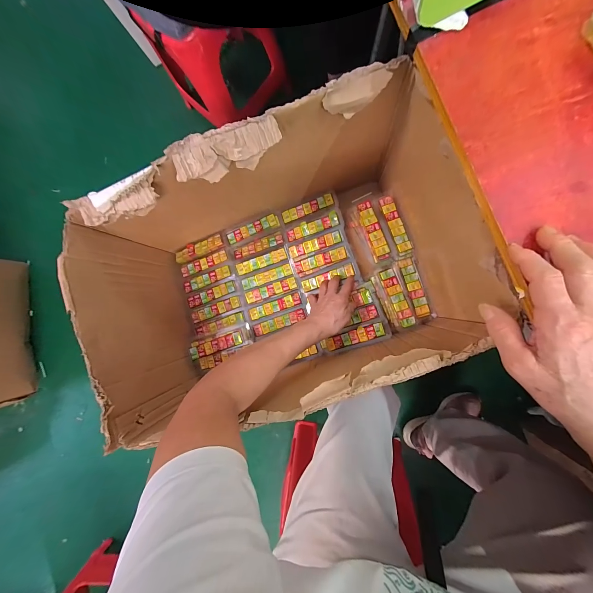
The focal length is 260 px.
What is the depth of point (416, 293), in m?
0.523
